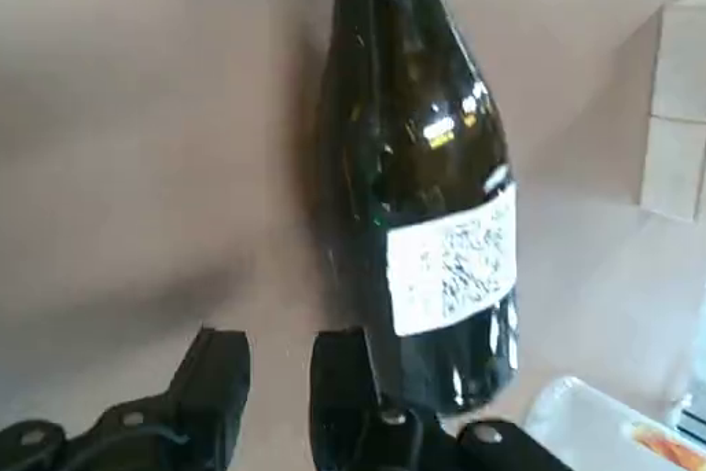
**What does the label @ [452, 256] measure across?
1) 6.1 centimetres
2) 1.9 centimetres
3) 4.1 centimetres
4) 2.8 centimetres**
1

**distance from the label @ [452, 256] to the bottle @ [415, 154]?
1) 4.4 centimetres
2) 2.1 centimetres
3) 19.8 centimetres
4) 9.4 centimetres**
1

